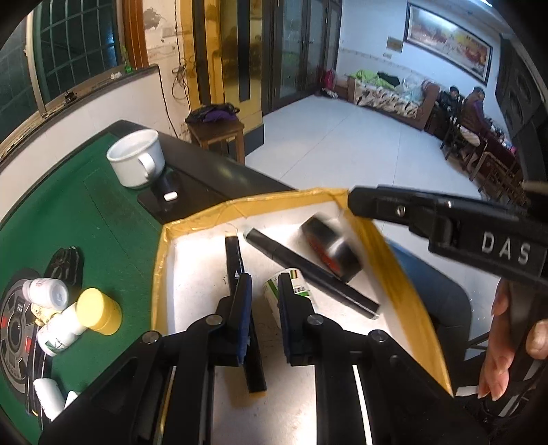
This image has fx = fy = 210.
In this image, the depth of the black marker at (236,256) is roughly 18.5 cm.
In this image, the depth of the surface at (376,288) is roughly 16.8 cm.
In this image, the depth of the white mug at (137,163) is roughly 24.3 cm.
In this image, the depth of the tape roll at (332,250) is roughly 16.6 cm.
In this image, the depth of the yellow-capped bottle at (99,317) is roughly 13.2 cm.
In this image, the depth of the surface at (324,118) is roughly 234.3 cm.
